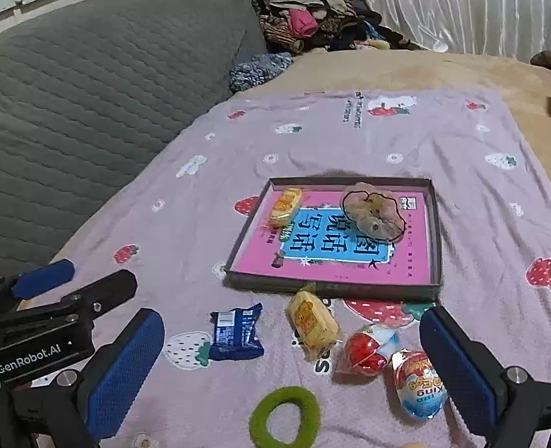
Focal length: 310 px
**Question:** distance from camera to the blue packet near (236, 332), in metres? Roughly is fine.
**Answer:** 0.37 metres from the camera.

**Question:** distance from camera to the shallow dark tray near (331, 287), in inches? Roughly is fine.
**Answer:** Close to 15 inches.

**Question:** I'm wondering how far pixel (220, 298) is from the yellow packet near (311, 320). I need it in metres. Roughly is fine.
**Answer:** Roughly 0.16 metres.

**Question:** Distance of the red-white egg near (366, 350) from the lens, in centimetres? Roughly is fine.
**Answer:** It's roughly 28 centimetres from the lens.

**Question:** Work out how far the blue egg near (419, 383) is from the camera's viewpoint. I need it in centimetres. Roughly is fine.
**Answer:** The blue egg near (419, 383) sits about 24 centimetres away.

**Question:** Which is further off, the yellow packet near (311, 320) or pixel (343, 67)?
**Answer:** The farther one is pixel (343, 67).

